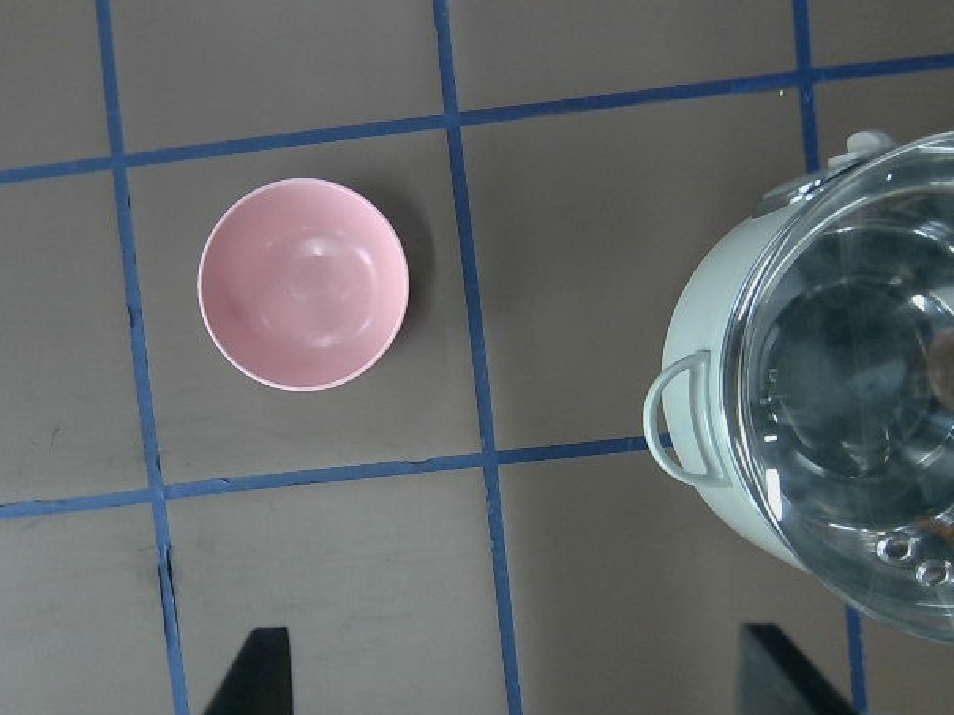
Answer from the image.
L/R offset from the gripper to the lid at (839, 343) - 227 mm right
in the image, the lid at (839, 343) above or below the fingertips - above
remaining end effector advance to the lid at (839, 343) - 298 mm
